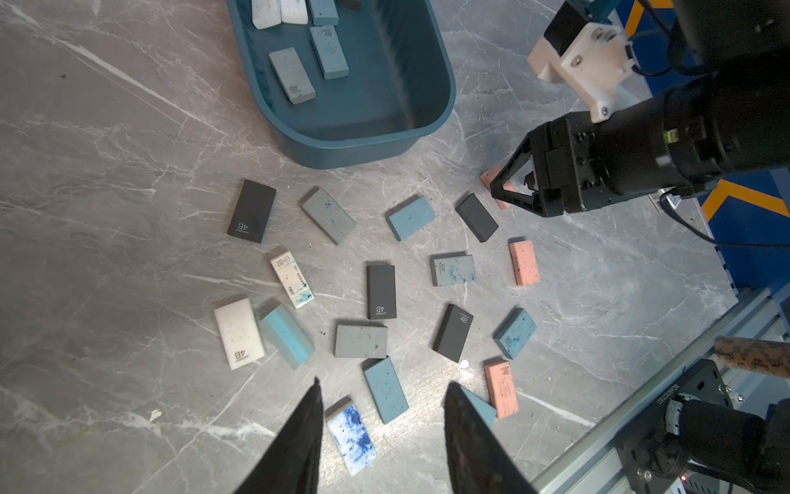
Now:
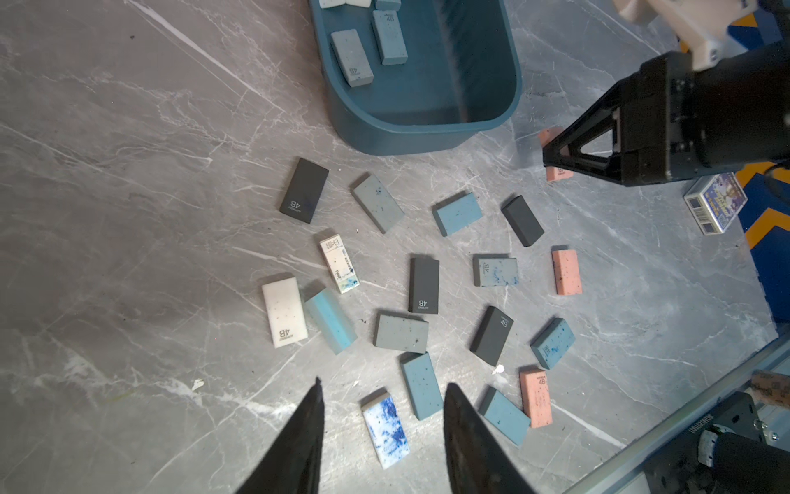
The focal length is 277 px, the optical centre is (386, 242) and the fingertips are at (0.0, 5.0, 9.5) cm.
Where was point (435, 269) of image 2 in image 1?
[390, 275]
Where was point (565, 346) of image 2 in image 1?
[526, 335]
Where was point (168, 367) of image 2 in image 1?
[122, 401]
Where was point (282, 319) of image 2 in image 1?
[237, 340]
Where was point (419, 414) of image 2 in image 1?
[384, 418]
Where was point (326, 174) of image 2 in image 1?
[273, 193]
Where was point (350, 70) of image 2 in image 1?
[290, 88]
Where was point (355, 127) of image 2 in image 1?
[294, 146]
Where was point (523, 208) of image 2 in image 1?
[475, 205]
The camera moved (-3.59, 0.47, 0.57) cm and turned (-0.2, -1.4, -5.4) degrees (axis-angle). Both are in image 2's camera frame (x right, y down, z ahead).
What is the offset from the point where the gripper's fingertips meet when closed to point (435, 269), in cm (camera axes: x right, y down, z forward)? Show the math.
Match in image 1: (390, 275)
Lens distortion: small
Corrected for the turn = (390, 275) rotated by (0.2, 1.4, 5.4) degrees = (394, 275)
Disparity in x = 394 - 435 = -41 px
Pixels from centre = 394 - 386 = 8 px
Depth = (focal length × move right - pixels from centre × move ahead) / disparity = (277 × (-3.59) - 8 × 0.57) / (-41) = (-994.43 - 4.56) / (-41) = -998.99 / (-41) = 24.4 cm
Right of the camera = (x - centre x) × depth / focal length = (435 - 386) × 24.4 / 277 = 4.3 cm
Down from the camera = (y - centre y) × depth / focal length = (269 - 242) × 24.4 / 277 = 2.4 cm
Offset = (right, down, depth) - fingertips = (4.3, 2.4, 24.4) - (0.0, 5.0, 9.5) = (4.3, -2.6, 14.9) cm
Between the fingers? no
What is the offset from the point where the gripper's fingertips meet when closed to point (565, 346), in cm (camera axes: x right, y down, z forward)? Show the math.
Match in image 1: (526, 335)
Lens distortion: small
Corrected for the turn = (526, 335) rotated by (0.2, 1.4, 5.4) degrees = (525, 348)
Disparity in x = 525 - 565 = -40 px
Pixels from centre = 525 - 386 = 139 px
Depth = (focal length × move right - pixels from centre × move ahead) / disparity = (277 × (-3.59) - 139 × 0.57) / (-40) = (-994.43 - 79.23) / (-40) = -1073.66 / (-40) = 26.8 cm
Right of the camera ≈ 17.4 cm
Down from the camera ≈ 9.5 cm
Offset = (right, down, depth) - fingertips = (17.4, 9.5, 26.8) - (0.0, 5.0, 9.5) = (17.4, 4.5, 17.3) cm
Between the fingers? no
